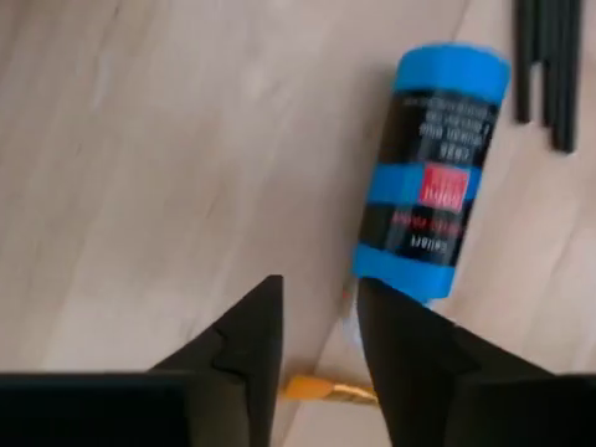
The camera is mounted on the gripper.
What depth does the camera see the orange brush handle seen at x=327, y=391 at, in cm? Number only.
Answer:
15
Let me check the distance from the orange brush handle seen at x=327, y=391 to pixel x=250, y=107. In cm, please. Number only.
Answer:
11
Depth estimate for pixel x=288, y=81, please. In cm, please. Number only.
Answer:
13
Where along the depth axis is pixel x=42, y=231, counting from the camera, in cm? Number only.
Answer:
12
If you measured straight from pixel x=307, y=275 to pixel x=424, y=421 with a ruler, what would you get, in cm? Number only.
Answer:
8
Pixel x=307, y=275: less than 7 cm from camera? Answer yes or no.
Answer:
no
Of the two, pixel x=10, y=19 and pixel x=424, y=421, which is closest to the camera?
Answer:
pixel x=424, y=421
